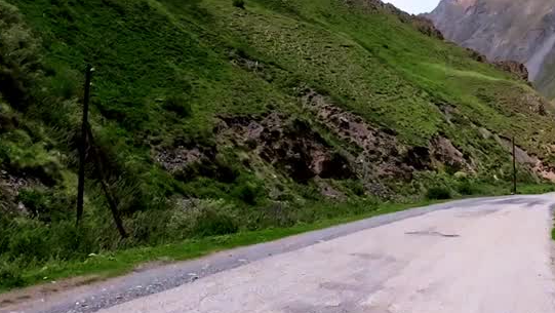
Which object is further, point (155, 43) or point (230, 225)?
point (155, 43)

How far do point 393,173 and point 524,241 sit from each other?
31.0 metres

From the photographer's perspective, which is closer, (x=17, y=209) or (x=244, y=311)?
(x=244, y=311)

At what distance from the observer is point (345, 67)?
63.6 m

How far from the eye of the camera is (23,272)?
1412 cm

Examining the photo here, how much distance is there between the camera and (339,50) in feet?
217

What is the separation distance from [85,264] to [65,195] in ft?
18.6

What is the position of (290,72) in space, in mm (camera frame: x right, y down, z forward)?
(1193, -6975, 53536)

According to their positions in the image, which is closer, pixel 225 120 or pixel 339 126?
pixel 225 120

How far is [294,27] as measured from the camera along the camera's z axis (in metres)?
65.7

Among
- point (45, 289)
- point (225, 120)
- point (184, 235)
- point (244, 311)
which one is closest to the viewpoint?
point (244, 311)

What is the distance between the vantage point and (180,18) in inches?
1984

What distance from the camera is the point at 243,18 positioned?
60827 mm

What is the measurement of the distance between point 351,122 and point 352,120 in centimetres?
35

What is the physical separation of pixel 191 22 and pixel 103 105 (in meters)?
21.1

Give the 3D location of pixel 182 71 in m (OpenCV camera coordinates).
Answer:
(-5.55, -5.28, 40.83)

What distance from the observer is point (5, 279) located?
523 inches

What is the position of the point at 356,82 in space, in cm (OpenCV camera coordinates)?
(770, -718, 6215)

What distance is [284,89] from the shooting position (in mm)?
50016

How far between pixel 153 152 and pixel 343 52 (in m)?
38.8

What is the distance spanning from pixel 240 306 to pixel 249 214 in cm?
1712

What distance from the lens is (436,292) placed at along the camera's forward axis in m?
12.2

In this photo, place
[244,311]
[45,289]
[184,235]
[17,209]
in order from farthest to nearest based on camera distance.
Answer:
[184,235] > [17,209] > [45,289] > [244,311]
